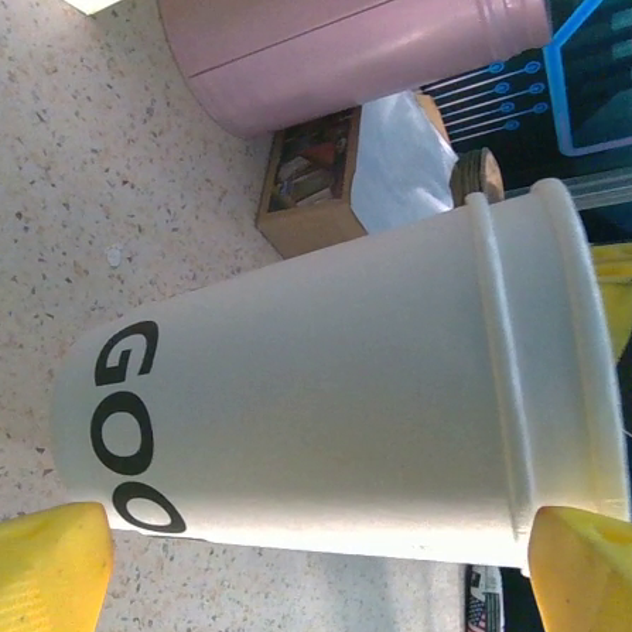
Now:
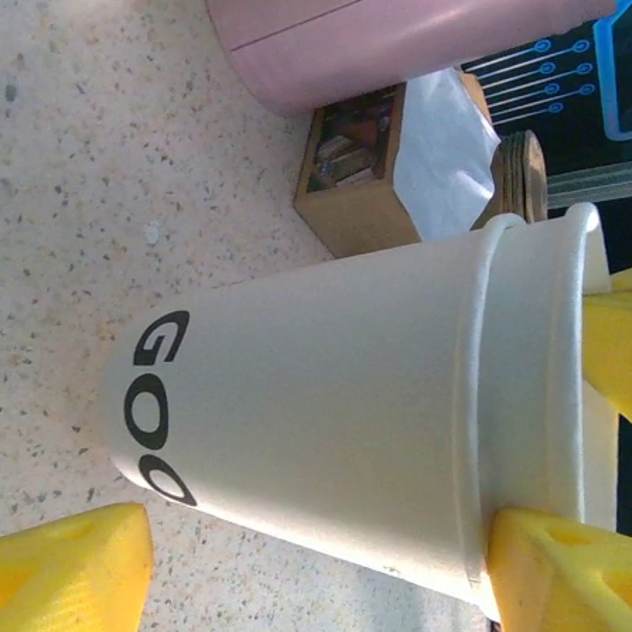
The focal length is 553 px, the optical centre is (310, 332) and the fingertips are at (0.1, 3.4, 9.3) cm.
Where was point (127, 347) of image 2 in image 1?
[89, 367]
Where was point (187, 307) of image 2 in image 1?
[152, 317]
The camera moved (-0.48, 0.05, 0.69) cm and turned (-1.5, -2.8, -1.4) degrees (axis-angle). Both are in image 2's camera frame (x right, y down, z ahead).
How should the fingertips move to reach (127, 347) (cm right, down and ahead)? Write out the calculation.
Same point in image 1: (89, 367)
Lens distortion: small
Without the rotation = (89, 367) rotated by (1.5, 2.8, 1.4) degrees = (119, 347)
Disparity in x = 119 − 127 = -8 px, too small to triangulate
Depth by eye ≈ 15.7 cm
Right of the camera = (x − centre x) × depth ÷ focal length = (127 − 310) × 15.7 ÷ 553 = -5.2 cm
Down from the camera = (y − centre y) × depth ÷ focal length = (347 − 332) × 15.7 ÷ 553 = 0.4 cm
From the fingertips = (right, down, depth) − fingertips = (-5.2, 0.4, 15.7) − (0.1, 3.4, 9.3) = (-5.3, -3.0, 6.4) cm
Between the fingers? no
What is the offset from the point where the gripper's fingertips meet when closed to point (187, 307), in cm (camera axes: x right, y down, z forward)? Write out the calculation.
Same point in image 1: (152, 317)
Lens distortion: small
Without the rotation = (152, 317) rotated by (1.5, 2.8, 1.4) degrees = (181, 299)
Disparity in y = 299 − 307 = -8 px, too small to triangulate
Depth by eye ≈ 15.1 cm
Right of the camera = (x − centre x) × depth ÷ focal length = (187 − 310) × 15.1 ÷ 553 = -3.4 cm
Down from the camera = (y − centre y) × depth ÷ focal length = (307 − 332) × 15.1 ÷ 553 = -0.7 cm
From the fingertips = (right, down, depth) − fingertips = (-3.4, -0.7, 15.1) − (0.1, 3.4, 9.3) = (-3.5, -4.1, 5.8) cm
Between the fingers? no
